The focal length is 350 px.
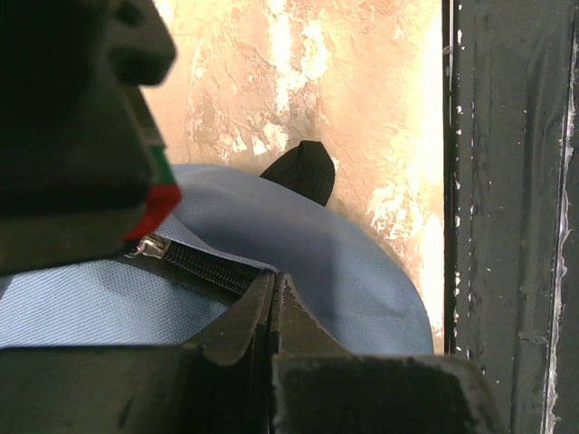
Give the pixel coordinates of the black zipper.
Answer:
(204, 268)

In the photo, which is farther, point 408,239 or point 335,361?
point 408,239

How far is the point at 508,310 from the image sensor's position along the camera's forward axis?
0.779 feet

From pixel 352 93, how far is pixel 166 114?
0.135 m

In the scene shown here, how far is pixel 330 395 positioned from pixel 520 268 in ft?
0.809

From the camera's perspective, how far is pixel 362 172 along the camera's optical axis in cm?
24.1

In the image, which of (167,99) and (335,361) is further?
(167,99)

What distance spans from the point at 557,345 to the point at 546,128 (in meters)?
0.144

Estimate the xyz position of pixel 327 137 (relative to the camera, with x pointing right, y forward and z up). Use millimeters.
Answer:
(22, 241, 56)

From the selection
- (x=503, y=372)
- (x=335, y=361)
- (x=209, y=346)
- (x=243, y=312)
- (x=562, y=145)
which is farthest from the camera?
(x=503, y=372)

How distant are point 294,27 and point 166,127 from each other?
115mm

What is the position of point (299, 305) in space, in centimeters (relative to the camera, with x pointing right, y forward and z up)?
(0.1, 10.4, -2.5)

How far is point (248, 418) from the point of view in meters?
0.062

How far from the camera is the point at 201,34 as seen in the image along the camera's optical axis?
0.793ft

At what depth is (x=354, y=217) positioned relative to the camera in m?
0.248

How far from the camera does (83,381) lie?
0.032 metres

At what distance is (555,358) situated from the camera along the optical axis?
23.6 centimetres

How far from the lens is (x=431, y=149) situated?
0.230 m
